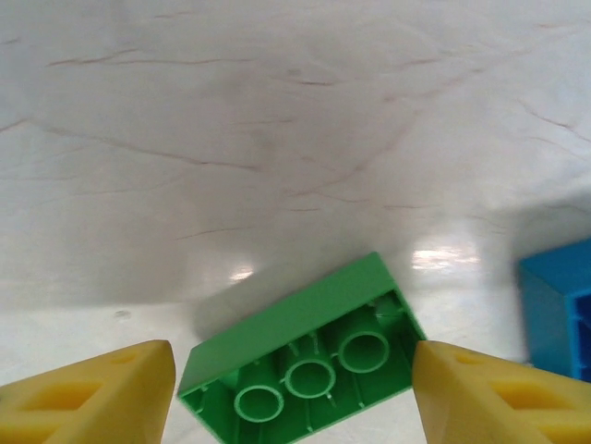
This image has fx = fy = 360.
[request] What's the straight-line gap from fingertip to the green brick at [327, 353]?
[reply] 1.0 centimeters
